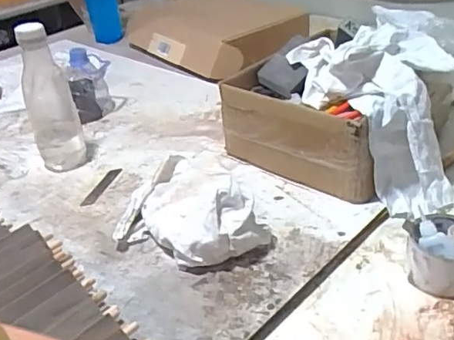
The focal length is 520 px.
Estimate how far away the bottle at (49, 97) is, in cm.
85.1
